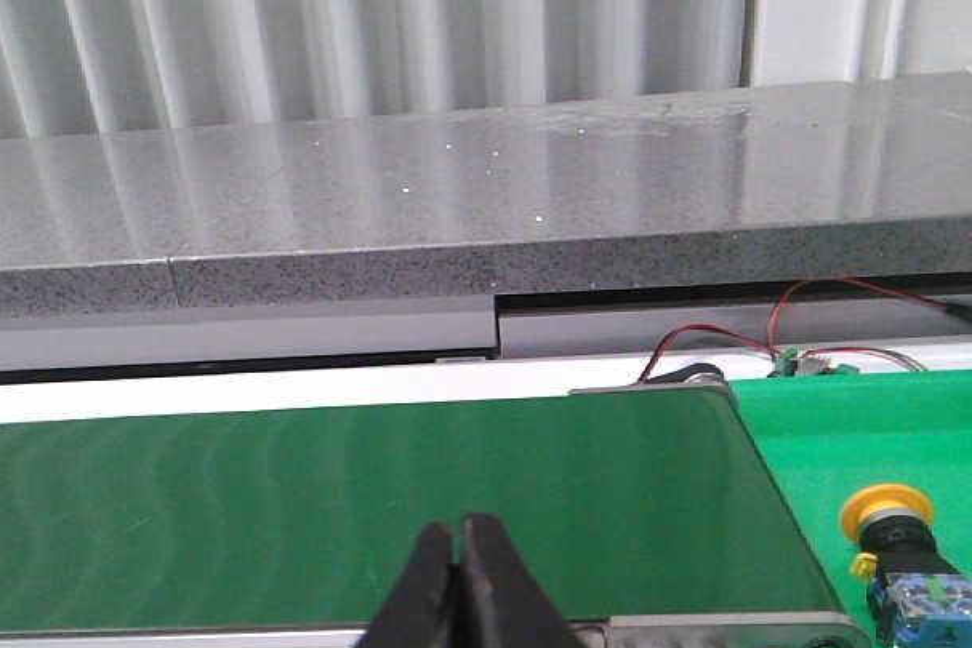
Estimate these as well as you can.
Prompt: Fingertips to the button at pixel <903, 575>, what's the distance, in millimeters? Tell me briefly.
Response: The button at pixel <903, 575> is located 271 mm from the end effector's fingertips.

